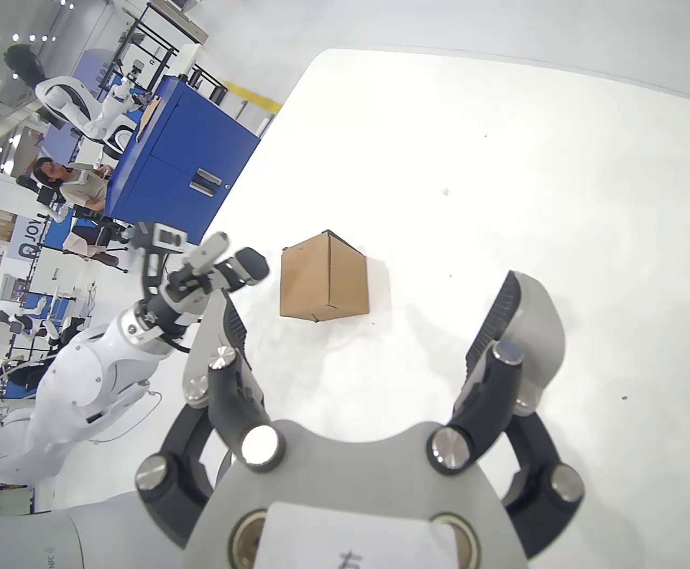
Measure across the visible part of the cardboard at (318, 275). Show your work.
Physical span ≈ 10.8 cm
Edge pixels: (281, 278), (366, 272)
Span in pixels = √((366 - 281)² + (278 - 272)²) = 85 px
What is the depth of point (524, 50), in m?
1.10
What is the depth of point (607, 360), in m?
0.20
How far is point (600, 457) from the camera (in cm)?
18.3
